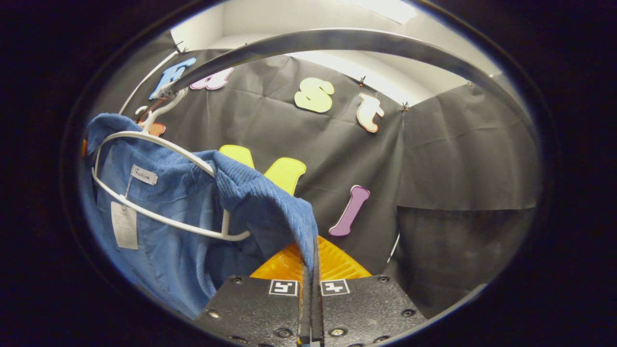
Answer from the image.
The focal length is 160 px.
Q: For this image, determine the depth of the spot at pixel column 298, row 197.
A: The camera is separated from the spot at pixel column 298, row 197 by 60.3 cm.
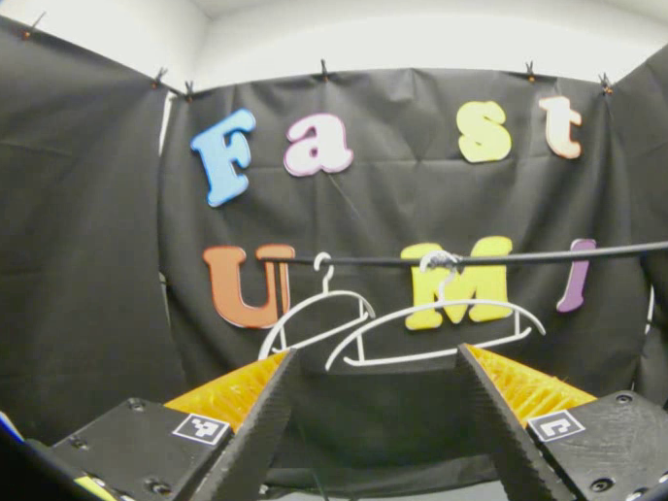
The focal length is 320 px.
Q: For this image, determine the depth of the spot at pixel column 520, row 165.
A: The camera is separated from the spot at pixel column 520, row 165 by 80.3 cm.
